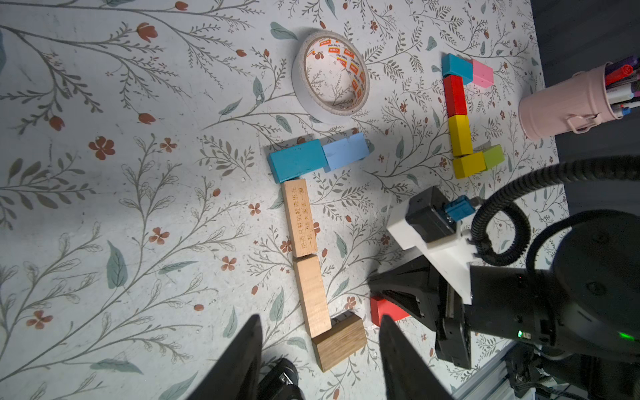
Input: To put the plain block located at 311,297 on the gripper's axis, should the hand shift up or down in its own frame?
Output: In the tool frame, the vertical direction toward the plain block located at 311,297 is down.
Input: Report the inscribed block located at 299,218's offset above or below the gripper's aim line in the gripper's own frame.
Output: The up/down offset of the inscribed block located at 299,218 from the tool axis, in the tool frame, is 1.3 inches down.
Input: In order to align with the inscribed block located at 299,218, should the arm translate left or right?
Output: left
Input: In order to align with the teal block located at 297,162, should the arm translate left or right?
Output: left
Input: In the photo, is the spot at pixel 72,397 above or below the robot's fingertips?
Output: In the photo, the spot at pixel 72,397 is below the robot's fingertips.
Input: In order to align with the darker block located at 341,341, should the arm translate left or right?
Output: right
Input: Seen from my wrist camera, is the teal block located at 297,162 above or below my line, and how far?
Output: Moving 0.6 inches up aligns it.
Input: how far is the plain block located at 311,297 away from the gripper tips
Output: Around 5.7 inches to the plain block located at 311,297.
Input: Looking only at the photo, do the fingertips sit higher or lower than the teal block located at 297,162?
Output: In the photo, the fingertips appear lower than the teal block located at 297,162.
